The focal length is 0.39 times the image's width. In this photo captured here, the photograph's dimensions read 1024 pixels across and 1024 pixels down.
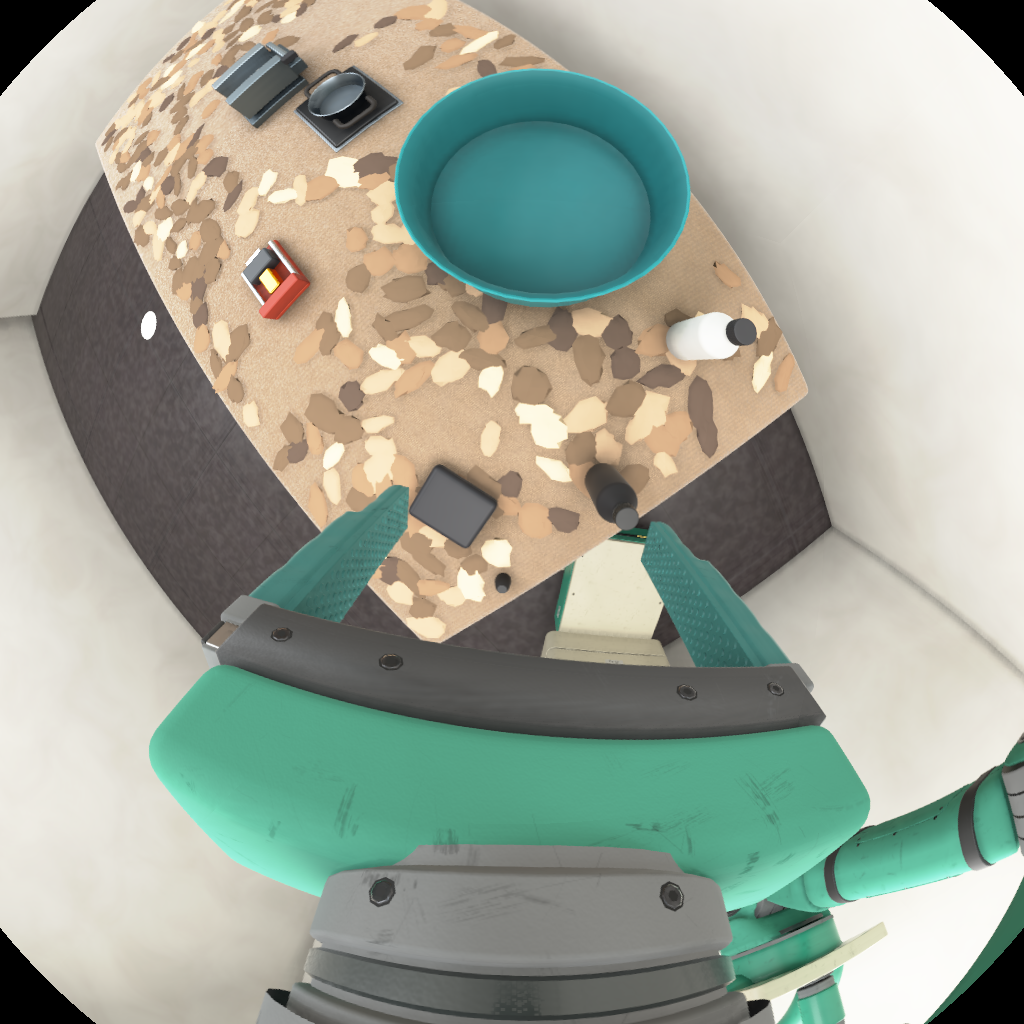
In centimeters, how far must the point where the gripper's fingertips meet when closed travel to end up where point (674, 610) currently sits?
8.7

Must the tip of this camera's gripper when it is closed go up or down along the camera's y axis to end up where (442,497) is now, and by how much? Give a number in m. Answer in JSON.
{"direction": "up", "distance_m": 0.030}

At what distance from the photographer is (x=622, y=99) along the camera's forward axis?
0.315 metres

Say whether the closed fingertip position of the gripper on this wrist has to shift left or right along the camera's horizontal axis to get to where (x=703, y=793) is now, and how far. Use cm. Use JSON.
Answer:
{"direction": "right", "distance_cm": 2.1}

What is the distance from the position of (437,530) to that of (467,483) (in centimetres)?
9.4

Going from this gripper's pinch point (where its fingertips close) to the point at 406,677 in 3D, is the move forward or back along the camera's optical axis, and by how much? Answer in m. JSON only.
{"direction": "back", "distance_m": 0.142}

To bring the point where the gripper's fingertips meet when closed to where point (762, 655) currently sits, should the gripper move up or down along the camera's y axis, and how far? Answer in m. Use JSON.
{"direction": "down", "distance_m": 0.036}

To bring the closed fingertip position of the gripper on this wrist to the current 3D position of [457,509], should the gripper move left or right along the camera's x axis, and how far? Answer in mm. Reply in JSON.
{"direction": "left", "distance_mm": 96}

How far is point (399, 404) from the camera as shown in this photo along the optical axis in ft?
1.977

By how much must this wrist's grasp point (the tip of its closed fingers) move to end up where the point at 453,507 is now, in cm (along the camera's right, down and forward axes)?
(-10.2, -1.4, 42.0)

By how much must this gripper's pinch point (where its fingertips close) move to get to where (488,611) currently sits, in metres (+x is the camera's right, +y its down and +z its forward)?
(-0.053, 0.179, 0.518)

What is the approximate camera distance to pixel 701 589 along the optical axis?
0.137m

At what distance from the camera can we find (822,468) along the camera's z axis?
1.252 metres

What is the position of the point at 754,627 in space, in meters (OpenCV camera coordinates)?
(0.081, 0.039, 0.113)

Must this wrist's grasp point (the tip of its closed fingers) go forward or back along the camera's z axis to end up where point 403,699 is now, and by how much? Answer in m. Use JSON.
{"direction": "back", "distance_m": 0.147}

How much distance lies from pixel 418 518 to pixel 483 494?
115mm

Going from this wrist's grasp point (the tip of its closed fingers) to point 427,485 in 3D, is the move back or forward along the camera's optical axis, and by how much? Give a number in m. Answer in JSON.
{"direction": "forward", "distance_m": 0.410}

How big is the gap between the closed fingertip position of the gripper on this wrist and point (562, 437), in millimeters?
424

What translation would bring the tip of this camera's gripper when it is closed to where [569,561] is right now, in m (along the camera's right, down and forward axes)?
(0.091, 0.079, 0.477)

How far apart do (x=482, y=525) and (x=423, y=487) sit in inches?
4.44
